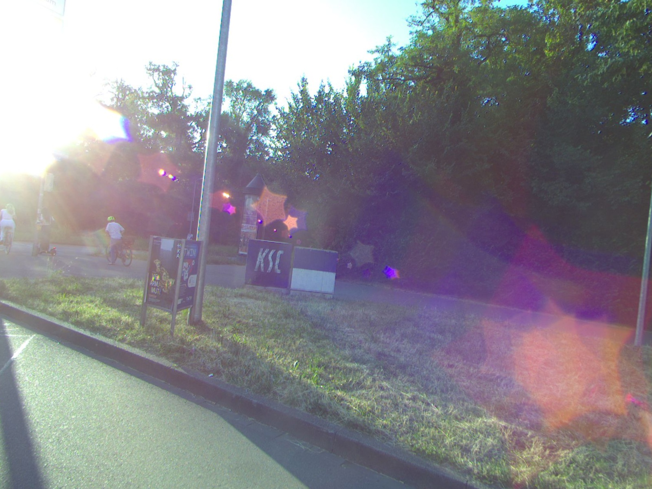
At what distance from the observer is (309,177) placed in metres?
19.9

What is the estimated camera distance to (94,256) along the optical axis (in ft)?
57.1

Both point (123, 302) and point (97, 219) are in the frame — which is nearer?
point (123, 302)

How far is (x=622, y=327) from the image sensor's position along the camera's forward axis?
41.2 feet

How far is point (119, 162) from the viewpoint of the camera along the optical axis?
1545 inches

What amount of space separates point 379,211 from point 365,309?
8.64 m

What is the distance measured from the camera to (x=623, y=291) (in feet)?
41.4

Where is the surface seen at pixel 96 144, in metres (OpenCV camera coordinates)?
(-20.78, -8.67, 36.37)

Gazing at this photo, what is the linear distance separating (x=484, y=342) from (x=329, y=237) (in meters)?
12.3

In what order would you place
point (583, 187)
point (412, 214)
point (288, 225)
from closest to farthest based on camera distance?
point (583, 187), point (412, 214), point (288, 225)

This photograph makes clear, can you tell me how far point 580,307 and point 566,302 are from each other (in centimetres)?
55

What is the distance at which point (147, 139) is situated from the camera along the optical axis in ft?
137

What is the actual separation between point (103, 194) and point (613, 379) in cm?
4417

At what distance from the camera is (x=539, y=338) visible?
763 centimetres

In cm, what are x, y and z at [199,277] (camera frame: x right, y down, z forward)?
(-176, 44, 553)

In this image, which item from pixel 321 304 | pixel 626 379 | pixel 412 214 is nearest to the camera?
pixel 626 379

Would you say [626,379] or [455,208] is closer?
[626,379]

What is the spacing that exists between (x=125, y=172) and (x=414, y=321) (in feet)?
131

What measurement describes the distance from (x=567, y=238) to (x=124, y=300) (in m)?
13.4

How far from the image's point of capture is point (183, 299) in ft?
16.9

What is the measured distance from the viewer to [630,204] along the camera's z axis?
12167 millimetres

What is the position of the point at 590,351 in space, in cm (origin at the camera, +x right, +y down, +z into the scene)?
(448, 175, 683)

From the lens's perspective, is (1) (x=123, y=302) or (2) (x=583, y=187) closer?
(1) (x=123, y=302)
